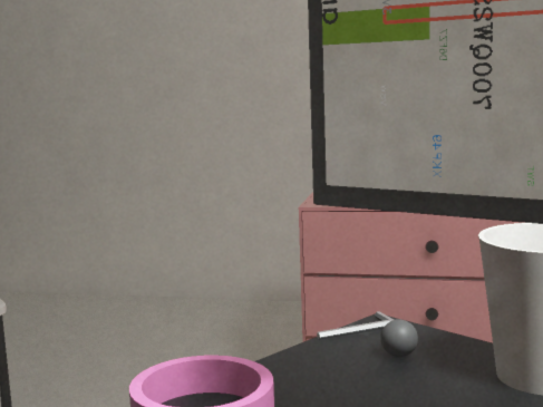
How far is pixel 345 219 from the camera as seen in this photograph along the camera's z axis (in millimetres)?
1730

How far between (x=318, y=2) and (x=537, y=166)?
142 millimetres

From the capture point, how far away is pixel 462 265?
169.5 cm

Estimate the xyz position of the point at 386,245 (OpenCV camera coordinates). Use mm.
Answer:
(250, 93, 1722)

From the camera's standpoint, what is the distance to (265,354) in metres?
2.927

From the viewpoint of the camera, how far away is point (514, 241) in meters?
0.570

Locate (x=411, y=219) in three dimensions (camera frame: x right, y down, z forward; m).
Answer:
(0.302, 0.034, 1.699)

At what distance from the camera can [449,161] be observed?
39.1 centimetres

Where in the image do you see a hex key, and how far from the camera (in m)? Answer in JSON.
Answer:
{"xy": [356, 328], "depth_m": 0.643}

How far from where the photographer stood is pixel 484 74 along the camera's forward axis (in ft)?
1.226

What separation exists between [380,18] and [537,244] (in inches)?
9.91

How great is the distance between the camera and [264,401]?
1.564 feet

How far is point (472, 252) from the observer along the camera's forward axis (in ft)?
5.529

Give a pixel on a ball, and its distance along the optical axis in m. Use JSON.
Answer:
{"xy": [399, 338], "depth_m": 0.578}
